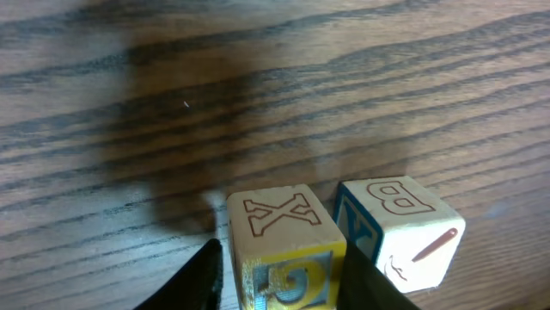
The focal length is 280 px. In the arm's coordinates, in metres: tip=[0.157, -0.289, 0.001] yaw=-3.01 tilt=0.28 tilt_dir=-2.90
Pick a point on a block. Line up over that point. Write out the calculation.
Block: pixel (287, 239)
Going straight down, the gripper lands at: (273, 254)
Error right in the picture ~ 0.001 m
Error up in the picture ~ 0.015 m
Picture right, in the arm's axes = (cos(yaw), sin(yaw)) = (cos(-3.01), sin(-3.01)) = (-0.991, -0.131)
Picture up, in the arm's axes = (-sin(yaw), cos(yaw)) = (0.131, -0.991)
Move = error right * picture right + error up * picture up = 0.001 * (-0.991, -0.131) + 0.015 * (0.131, -0.991) = (0.001, -0.015) m
Goal = tip + move = (0.157, -0.289) + (0.001, -0.015) = (0.158, -0.304) m
Length of the move = sqrt(0.001**2 + (-0.015)**2) = 0.015 m
Lined up already (within 0.02 m)? 0.015 < 0.02, so yes
